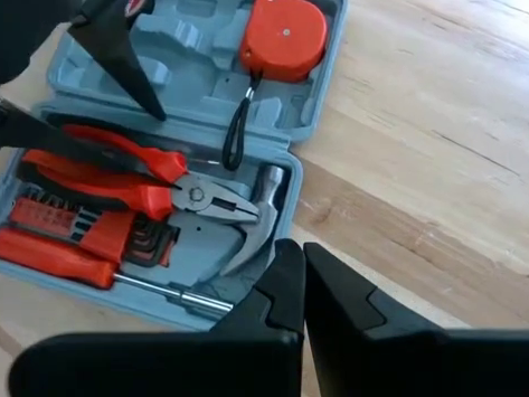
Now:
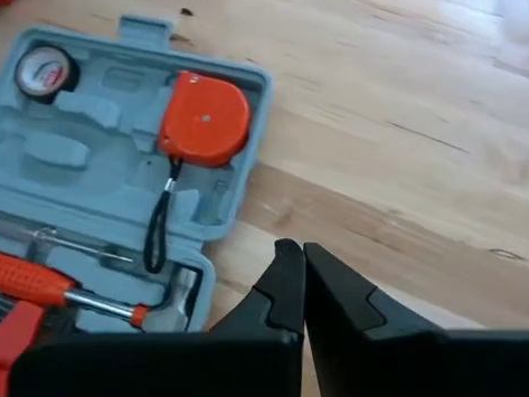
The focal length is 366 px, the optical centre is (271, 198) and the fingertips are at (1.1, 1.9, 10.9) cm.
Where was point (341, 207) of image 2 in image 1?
[380, 213]
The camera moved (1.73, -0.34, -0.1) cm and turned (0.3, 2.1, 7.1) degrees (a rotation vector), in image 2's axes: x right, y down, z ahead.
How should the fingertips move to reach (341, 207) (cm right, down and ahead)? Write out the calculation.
Match in image 1: (380, 213)
Lens distortion: small
Without the rotation = (380, 213) rotated by (-0.3, -2.1, -7.1) degrees = (367, 202)
Disparity in x = 367 - 341 = 26 px
Pixels from centre = 367 - 271 = 96 px
Depth = (focal length * move right - pixels from centre * move ahead) / disparity = (366 * 1.73 - 96 * (-0.1)) / 26 = (633.18 - (-9.6)) / 26 = 642.78 / 26 = 24.7 cm
Right of the camera = (x - centre x) * depth / focal length = (341 - 271) * 24.7 / 366 = 4.7 cm
Down from the camera = (y - centre y) * depth / focal length = (207 - 198) * 24.7 / 366 = 0.6 cm
From the fingertips = (right, down, depth) - fingertips = (4.7, 0.6, 24.7) - (1.1, 1.9, 10.9) = (3.6, -1.3, 13.8) cm
If I closed now, would that point be between the fingertips? no
